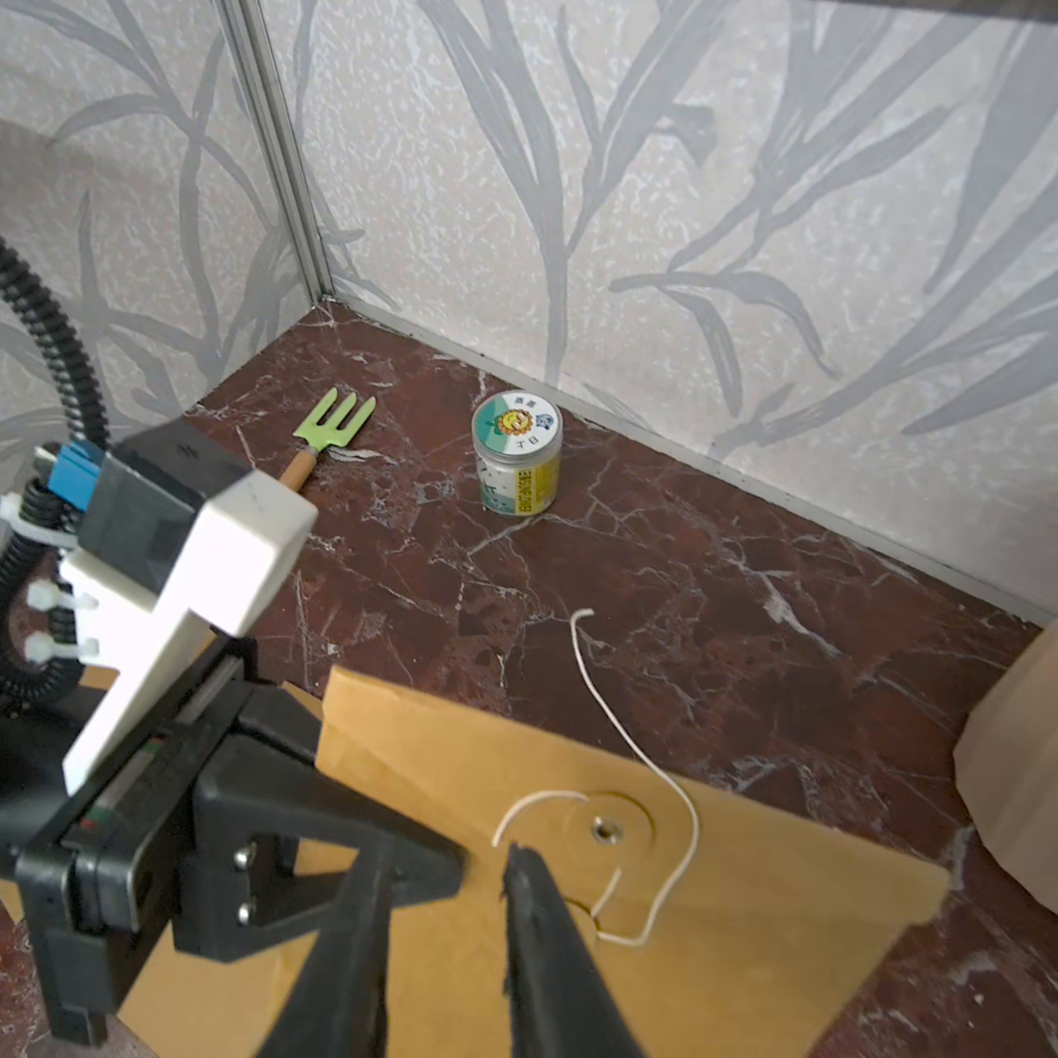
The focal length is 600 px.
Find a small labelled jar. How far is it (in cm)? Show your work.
Position in the image: (518, 420)
Endpoints: (476, 453), (560, 453)
Size in pixels = 560 − 476 = 84 px
True size ≈ 7.7 cm
Depth = focal length × true size ÷ size in pixels = 600 × 7.7 ÷ 84 = 55.0 cm
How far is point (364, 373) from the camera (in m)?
0.751
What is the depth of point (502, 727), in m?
0.164
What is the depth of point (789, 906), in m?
0.165
